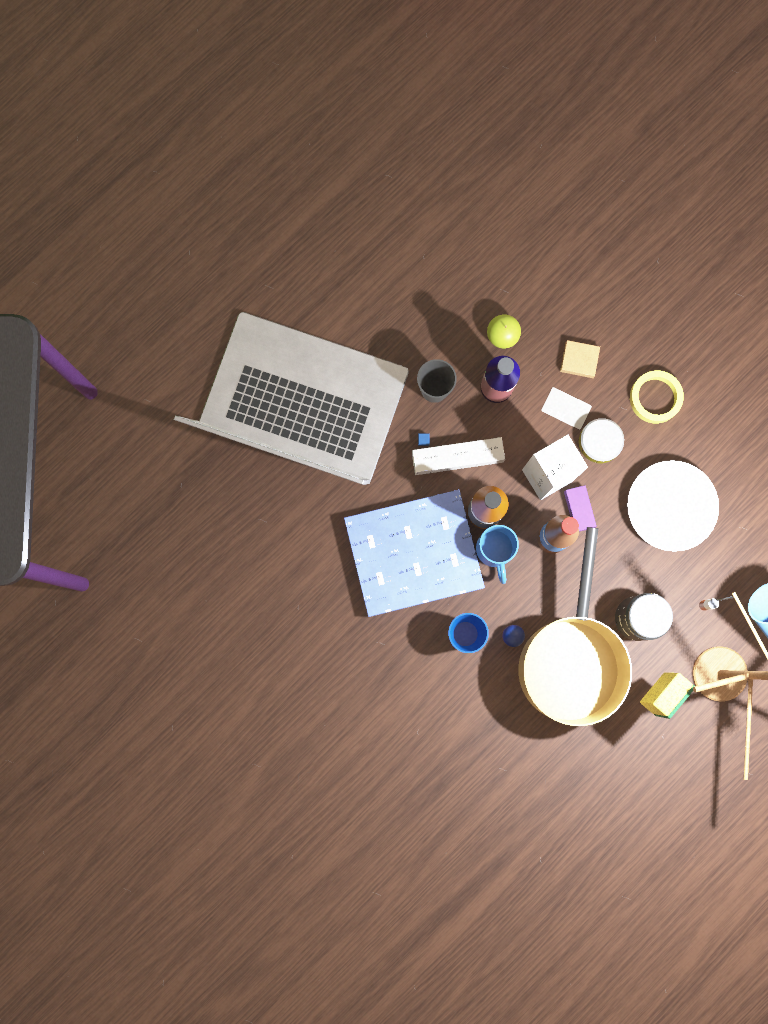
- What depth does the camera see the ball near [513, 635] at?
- The camera is 2.37 meters from the ball near [513, 635].
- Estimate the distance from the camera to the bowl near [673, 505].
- Somewhere near 2.44 meters.
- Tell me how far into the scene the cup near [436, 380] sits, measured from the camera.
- 2.47 meters from the camera.
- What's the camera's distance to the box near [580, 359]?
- That's 2.45 meters.
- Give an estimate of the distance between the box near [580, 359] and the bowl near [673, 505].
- I'd say 0.34 meters.
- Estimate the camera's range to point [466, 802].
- Approximately 2.37 meters.
